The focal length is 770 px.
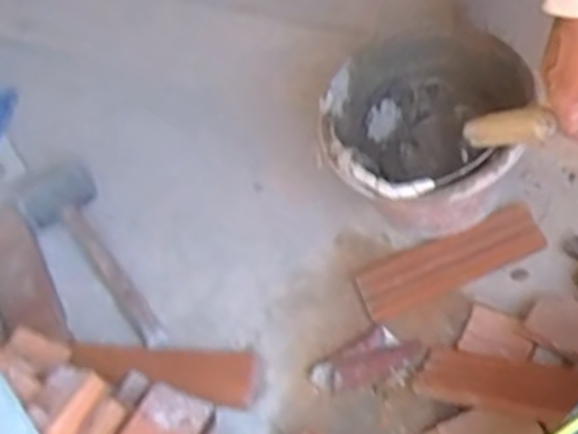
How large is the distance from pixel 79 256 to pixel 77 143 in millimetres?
193

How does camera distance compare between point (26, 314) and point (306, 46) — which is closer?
point (26, 314)

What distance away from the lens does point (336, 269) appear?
976mm

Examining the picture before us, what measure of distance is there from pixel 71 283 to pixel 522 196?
0.580m

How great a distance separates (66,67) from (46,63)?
0.034 m

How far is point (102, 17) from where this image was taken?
51.43 inches

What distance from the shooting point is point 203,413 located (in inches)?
28.77

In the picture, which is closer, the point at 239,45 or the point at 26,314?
the point at 26,314

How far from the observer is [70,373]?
76.4 cm

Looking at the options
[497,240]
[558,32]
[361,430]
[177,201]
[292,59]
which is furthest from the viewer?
[292,59]

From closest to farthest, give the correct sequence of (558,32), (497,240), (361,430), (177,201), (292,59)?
(558,32) → (361,430) → (497,240) → (177,201) → (292,59)

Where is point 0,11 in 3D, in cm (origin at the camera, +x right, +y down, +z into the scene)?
(-43.9, -31.9, 132.1)

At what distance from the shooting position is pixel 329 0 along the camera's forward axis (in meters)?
1.233

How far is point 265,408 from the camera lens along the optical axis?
890 millimetres

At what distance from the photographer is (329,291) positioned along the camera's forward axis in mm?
961

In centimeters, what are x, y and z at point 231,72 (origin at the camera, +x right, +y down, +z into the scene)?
(-8.1, -21.5, 120.1)

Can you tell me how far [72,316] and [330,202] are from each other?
34.9 cm

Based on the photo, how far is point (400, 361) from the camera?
0.873 m

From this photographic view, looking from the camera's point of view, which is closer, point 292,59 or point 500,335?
point 500,335

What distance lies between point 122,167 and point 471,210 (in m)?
0.493

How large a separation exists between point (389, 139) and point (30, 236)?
0.475m

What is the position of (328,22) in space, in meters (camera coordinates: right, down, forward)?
(0.065, -0.301, 1.218)

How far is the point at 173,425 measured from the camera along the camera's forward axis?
0.723 metres
